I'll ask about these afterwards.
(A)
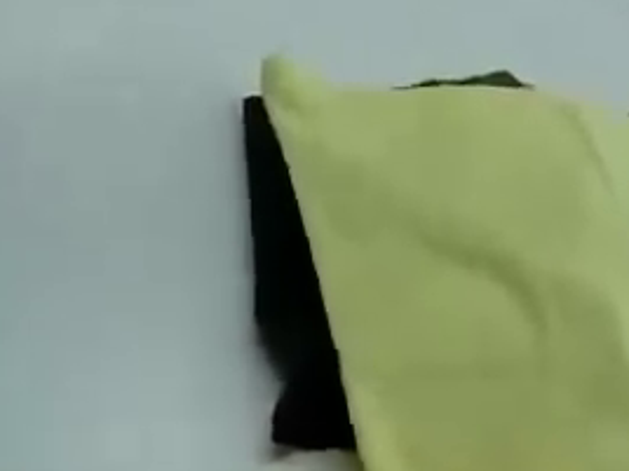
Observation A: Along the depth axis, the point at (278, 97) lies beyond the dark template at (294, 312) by 0.053 metres.
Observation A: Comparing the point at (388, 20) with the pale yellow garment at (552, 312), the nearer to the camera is the pale yellow garment at (552, 312).
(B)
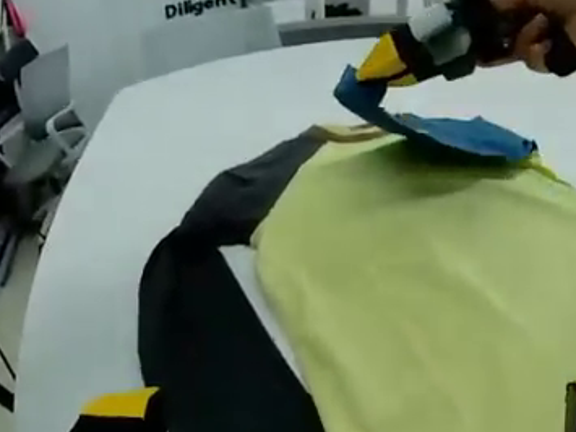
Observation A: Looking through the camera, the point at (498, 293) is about 0.159 metres away.
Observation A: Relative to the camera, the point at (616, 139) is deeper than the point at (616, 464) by 0.120 metres.
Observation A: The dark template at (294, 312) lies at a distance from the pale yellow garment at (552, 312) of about 0.089 metres.
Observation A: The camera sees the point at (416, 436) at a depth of 0.126 metres.
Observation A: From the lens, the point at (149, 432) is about 0.122 metres away.
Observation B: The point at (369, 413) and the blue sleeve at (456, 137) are 0.362 metres apart.
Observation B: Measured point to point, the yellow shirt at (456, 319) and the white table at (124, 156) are 0.504 metres apart.
